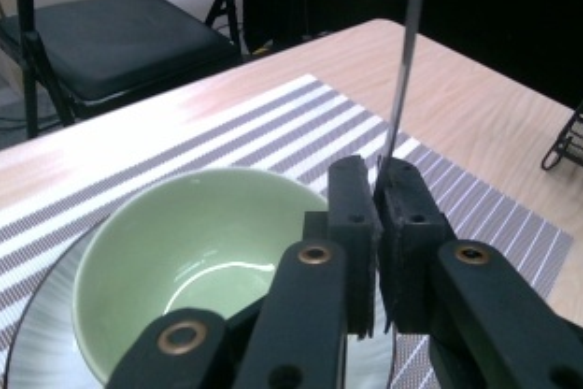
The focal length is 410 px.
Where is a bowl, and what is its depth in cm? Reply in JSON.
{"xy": [185, 249], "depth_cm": 22.3}
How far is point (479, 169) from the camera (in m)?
0.374
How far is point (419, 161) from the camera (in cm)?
36.7
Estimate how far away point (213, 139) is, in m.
0.344
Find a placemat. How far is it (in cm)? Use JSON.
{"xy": [299, 128], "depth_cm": 37.4}
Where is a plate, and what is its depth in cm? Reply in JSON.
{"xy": [45, 365], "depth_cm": 18.4}
